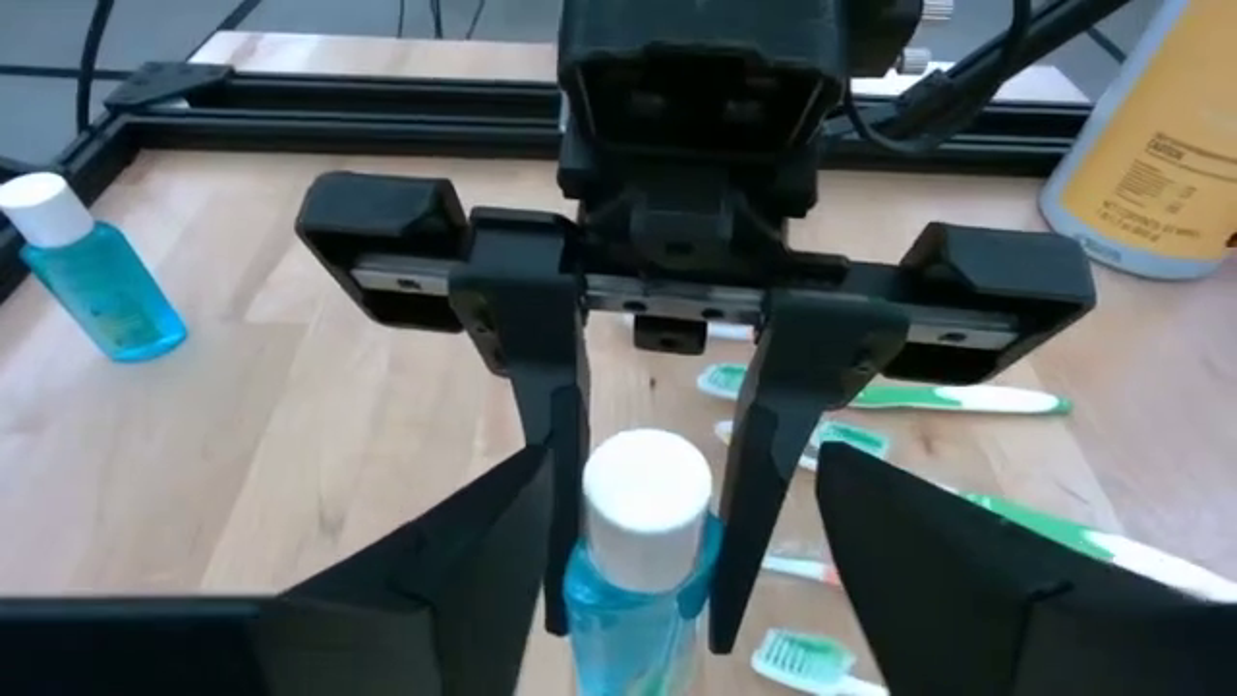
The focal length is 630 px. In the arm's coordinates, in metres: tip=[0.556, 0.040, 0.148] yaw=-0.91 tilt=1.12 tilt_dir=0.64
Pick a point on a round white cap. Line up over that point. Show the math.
Round white cap: at (646, 470)
Where the gripper would land: (681, 463)
Offset right in the picture ≈ -0.006 m
Offset up in the picture ≈ -0.003 m
Picture right, in the arm's axes = (cos(yaw), sin(yaw)) = (cos(-0.91), sin(-0.91)) = (0.614, -0.790)
Picture up, in the arm's axes = (-sin(yaw), cos(yaw)) = (0.790, 0.614)
Move = offset right × picture right + offset up × picture up = -0.006 × (0.614, -0.790) + (-0.003) × (0.790, 0.614) = (-0.006, 0.003) m
Target = tip + move = (0.556, 0.040) + (-0.006, 0.003) = (0.550, 0.043) m
Distance to move = √((-0.006)² + 0.003²) = 0.007 m
Already lined up (within 0.02 m)? 0.007 < 0.02, so yes
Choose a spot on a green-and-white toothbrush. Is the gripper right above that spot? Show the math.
Green-and-white toothbrush: at (1046, 403)
Where the gripper would land: (681, 463)
Offset right in the picture ≈ 0.198 m
Offset up in the picture ≈ 0.130 m
Picture right, in the arm's axes = (cos(yaw), sin(yaw)) = (cos(-0.91), sin(-0.91)) = (0.614, -0.790)
Picture up, in the arm's axes = (-sin(yaw), cos(yaw)) = (0.790, 0.614)
Move = offset right × picture right + offset up × picture up = 0.198 × (0.614, -0.790) + 0.130 × (0.790, 0.614) = (0.224, -0.077) m
Target = tip + move = (0.556, 0.040) + (0.224, -0.077) = (0.780, -0.037) m
Distance to move = √(0.224² + (-0.077)²) = 0.237 m
Lined up (within 0.02 m)? 0.237 ≥ 0.02, so no
